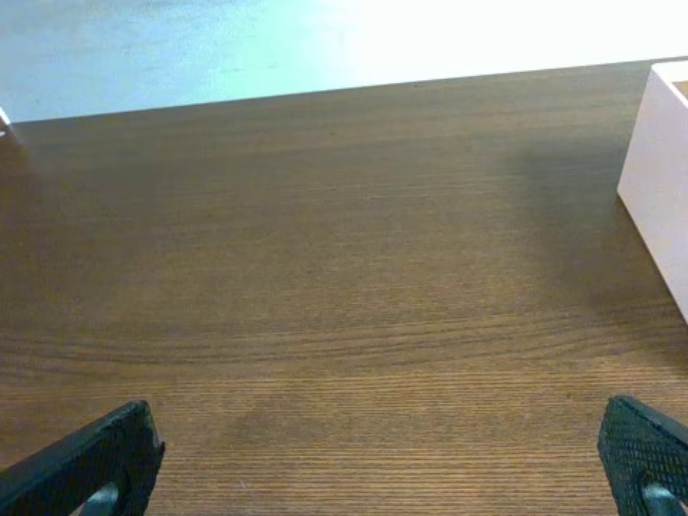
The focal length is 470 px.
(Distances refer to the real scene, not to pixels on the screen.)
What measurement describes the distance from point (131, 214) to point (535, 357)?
0.38m

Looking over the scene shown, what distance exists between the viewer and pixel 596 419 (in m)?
0.23

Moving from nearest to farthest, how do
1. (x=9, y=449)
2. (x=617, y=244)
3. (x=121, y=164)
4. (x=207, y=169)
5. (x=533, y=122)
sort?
(x=9, y=449), (x=617, y=244), (x=533, y=122), (x=207, y=169), (x=121, y=164)

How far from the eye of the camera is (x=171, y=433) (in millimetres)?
270

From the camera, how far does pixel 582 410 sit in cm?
23.4

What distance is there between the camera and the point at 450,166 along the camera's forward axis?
1.392ft

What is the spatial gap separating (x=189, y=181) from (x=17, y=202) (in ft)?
0.60

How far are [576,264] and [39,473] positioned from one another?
1.041 ft

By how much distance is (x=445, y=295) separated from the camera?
1.017 ft

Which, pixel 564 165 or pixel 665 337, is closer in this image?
pixel 665 337

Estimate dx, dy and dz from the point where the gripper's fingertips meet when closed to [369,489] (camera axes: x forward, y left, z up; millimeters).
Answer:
(131, -5, -79)

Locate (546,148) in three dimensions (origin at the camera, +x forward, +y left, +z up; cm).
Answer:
(42.3, -19.1, 10.3)

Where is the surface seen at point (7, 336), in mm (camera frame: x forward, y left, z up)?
(355, 241, -56)

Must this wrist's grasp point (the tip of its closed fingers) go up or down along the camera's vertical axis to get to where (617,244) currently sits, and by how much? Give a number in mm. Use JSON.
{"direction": "up", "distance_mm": 44}

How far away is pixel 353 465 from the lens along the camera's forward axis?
0.24m

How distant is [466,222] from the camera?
361 mm

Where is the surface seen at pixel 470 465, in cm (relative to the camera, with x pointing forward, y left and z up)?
(22.5, -6.3, -10.3)

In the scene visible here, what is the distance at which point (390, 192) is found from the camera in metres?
0.41

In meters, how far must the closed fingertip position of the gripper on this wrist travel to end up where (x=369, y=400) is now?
0.17

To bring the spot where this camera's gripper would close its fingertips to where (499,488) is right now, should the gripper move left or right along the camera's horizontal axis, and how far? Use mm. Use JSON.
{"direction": "right", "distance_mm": 67}

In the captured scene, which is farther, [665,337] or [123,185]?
[123,185]

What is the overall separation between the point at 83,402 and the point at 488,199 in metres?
0.32

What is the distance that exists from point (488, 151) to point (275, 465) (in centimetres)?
33.2

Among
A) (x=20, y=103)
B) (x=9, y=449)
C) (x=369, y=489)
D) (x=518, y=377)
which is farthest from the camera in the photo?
(x=20, y=103)

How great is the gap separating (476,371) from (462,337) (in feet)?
0.09

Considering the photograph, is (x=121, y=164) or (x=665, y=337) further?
(x=121, y=164)

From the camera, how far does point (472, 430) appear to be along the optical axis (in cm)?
23.8
